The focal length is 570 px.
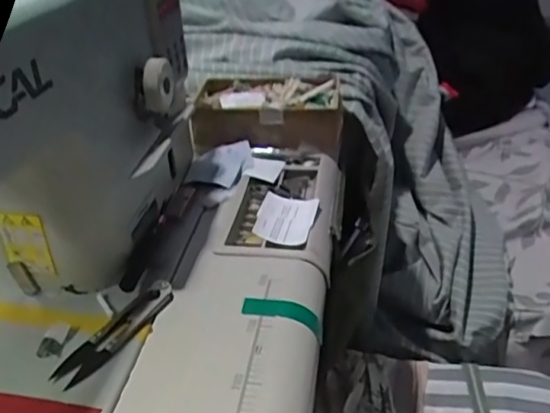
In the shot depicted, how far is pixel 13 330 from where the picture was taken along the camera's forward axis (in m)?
0.400

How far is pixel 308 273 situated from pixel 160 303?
0.384 ft

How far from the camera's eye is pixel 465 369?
750 mm

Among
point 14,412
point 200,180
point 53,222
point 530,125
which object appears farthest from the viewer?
point 530,125

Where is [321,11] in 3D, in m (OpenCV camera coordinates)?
(0.072, -0.302, 0.889)

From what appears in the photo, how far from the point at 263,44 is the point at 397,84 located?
0.231 m

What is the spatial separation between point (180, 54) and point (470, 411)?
1.767ft

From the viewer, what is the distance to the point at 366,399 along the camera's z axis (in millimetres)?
701

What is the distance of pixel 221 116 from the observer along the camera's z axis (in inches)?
23.29

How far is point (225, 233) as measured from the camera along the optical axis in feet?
1.609

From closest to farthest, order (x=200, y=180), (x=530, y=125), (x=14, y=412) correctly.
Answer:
1. (x=14, y=412)
2. (x=200, y=180)
3. (x=530, y=125)

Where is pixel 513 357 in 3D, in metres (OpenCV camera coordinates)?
(0.359, 0.228, 0.865)

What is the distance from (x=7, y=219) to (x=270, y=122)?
0.897 ft

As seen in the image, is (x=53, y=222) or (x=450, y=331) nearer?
(x=53, y=222)

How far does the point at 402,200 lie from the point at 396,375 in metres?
0.274

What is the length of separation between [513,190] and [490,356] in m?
0.309

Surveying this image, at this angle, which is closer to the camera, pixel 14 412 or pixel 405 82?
pixel 14 412

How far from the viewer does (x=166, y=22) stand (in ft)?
1.587

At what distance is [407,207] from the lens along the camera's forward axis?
34.55 inches

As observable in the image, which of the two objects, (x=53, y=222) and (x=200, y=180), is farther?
(x=200, y=180)

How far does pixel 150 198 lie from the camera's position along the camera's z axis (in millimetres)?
482

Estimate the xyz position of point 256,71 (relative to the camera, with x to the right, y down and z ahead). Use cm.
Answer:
(-2.4, -17.2, 72.8)

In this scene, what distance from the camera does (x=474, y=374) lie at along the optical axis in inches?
29.37
